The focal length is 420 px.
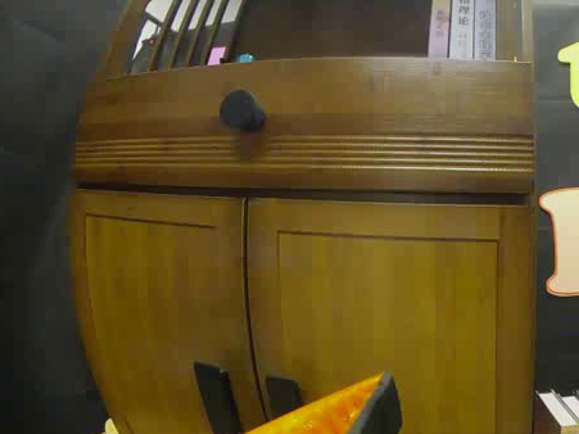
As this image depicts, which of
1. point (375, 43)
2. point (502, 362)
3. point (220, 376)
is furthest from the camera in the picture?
point (375, 43)

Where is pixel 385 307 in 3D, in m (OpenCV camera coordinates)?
(0.082, 0.092, 0.355)

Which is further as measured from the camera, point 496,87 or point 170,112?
point 170,112

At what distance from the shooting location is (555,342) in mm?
805

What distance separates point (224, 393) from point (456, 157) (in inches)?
14.26

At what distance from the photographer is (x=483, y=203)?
1.078 feet

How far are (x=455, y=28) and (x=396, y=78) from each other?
30.5cm

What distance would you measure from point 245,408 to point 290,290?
17.2cm

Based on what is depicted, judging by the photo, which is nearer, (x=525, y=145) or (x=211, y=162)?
(x=525, y=145)

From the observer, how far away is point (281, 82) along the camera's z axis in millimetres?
416

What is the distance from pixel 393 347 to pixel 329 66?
31.7 cm

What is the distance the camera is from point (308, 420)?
4.76 inches

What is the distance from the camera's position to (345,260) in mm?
370

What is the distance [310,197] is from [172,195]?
16.5 cm

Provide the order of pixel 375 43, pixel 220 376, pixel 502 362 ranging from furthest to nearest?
pixel 375 43
pixel 220 376
pixel 502 362

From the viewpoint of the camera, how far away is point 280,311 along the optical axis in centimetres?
39.4

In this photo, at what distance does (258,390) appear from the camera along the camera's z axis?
40.7 cm

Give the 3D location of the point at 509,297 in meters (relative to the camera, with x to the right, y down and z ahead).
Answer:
(0.185, 0.084, 0.313)

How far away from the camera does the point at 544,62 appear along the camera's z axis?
881 mm

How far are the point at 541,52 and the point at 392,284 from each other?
3.223 ft

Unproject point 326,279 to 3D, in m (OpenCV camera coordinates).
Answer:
(0.032, 0.064, 0.377)

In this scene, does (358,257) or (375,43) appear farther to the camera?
(375,43)

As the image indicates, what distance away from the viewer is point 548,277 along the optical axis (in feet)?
2.728
